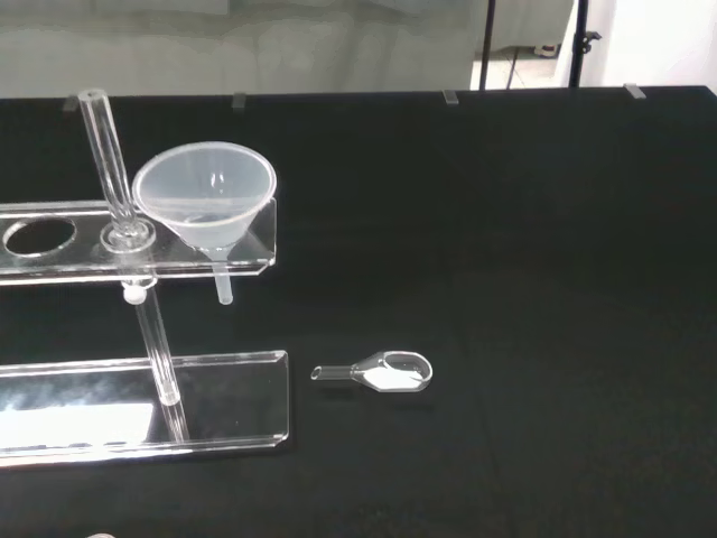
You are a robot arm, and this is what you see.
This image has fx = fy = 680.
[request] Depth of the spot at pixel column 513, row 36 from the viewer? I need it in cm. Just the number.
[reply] 245.5
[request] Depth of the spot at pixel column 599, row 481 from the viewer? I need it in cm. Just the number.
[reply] 53.8
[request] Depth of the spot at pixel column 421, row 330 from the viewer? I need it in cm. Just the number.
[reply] 65.3
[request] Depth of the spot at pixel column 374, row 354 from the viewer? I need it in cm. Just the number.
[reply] 62.8
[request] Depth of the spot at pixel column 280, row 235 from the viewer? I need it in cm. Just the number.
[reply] 75.5
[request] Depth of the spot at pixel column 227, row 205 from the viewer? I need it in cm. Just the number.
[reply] 46.5
